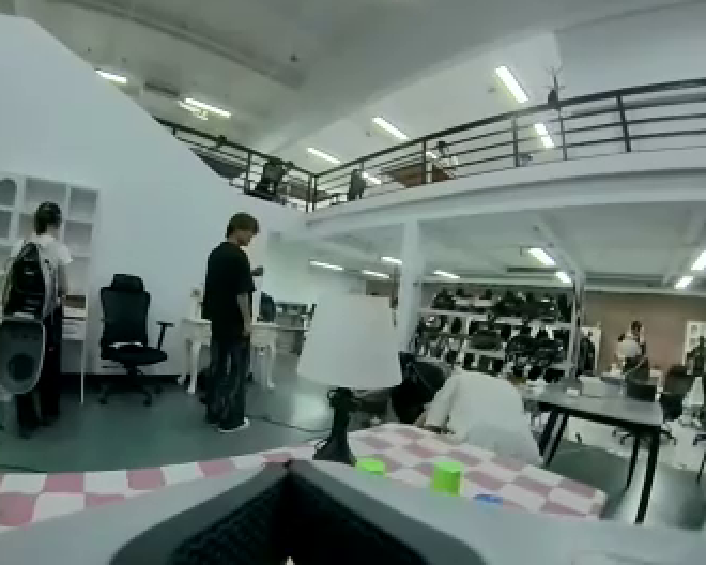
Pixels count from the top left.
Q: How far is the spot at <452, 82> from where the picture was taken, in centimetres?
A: 561 cm
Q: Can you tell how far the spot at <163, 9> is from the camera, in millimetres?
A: 4160 mm
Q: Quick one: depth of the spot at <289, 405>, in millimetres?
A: 3160 mm
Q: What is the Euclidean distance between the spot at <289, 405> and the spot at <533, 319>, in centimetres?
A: 279 cm
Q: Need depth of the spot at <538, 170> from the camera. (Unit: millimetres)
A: 3289 mm
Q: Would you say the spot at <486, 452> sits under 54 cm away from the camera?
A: No
